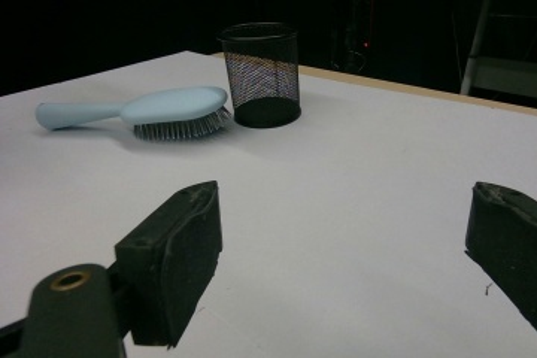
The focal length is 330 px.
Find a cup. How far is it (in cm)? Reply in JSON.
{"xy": [257, 42], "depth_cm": 31.5}
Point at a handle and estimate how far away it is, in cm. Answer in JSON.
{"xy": [58, 115], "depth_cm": 36.3}
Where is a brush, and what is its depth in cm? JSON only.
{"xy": [178, 114], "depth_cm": 32.7}
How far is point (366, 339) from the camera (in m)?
0.168
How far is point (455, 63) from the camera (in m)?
1.722
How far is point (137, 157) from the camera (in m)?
0.326
